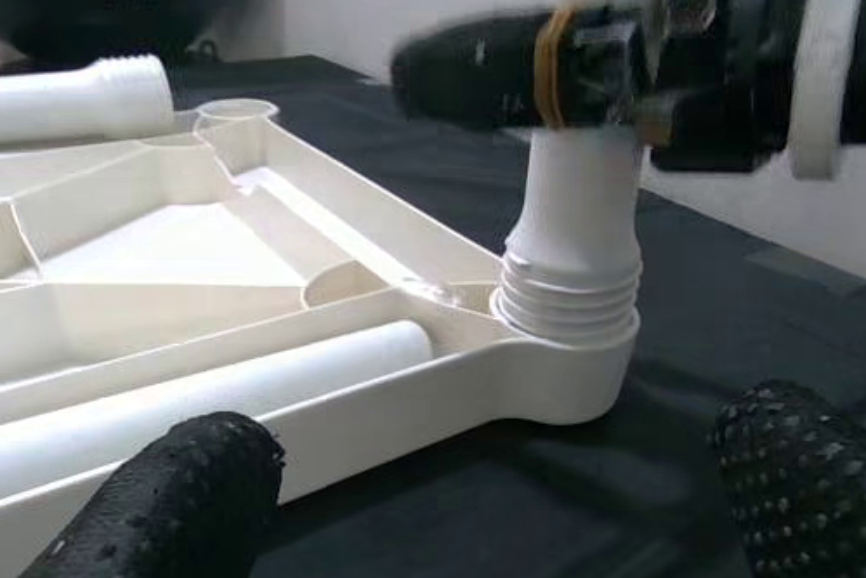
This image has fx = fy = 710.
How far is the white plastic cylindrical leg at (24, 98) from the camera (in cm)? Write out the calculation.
Actual span ≈ 3.9 cm
Endpoints: (23, 75), (28, 141)
Apparent span = √((28 - 23)² + (141 - 75)²) = 66 px
Depth = focal length × actual span / apparent span = 710 × 3.9 / 66 = 42.0 cm
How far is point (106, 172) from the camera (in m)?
0.403
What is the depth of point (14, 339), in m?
0.266
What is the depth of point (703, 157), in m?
0.198
